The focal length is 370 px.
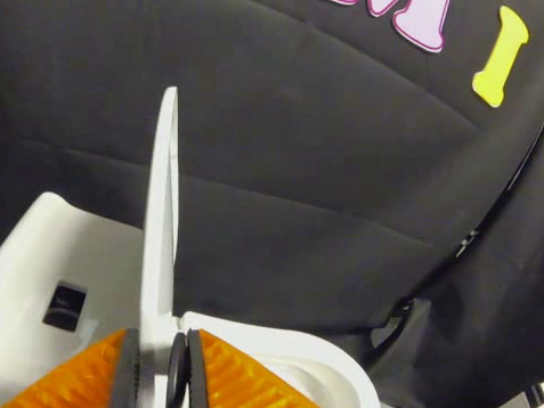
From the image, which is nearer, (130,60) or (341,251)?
(130,60)

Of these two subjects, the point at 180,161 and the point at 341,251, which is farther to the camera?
the point at 341,251

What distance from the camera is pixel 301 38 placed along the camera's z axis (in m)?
0.627

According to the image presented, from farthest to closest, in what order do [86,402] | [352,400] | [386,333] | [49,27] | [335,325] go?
[386,333], [335,325], [352,400], [49,27], [86,402]

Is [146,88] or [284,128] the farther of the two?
[284,128]

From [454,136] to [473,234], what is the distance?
46.6 centimetres

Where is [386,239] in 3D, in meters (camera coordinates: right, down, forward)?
(0.323, 0.114, 1.012)

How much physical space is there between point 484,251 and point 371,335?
58.3 cm

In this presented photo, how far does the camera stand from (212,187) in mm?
749

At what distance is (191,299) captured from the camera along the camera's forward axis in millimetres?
928

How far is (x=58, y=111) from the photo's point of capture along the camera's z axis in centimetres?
55.7

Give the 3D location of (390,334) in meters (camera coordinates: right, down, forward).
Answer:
(0.472, 0.548, 1.283)

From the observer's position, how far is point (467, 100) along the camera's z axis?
0.832m

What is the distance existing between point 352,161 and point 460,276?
694 millimetres

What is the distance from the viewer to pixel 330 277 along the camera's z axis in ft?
3.390

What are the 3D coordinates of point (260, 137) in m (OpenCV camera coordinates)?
(-0.019, -0.147, 0.718)

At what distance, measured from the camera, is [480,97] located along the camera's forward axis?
0.842m

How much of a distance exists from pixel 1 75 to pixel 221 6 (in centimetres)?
41.0

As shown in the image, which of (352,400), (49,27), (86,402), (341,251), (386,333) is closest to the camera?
(86,402)

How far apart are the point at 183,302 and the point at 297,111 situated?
61.4cm

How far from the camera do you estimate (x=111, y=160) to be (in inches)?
25.40

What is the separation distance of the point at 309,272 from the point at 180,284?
343 millimetres

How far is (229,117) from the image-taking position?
0.673m
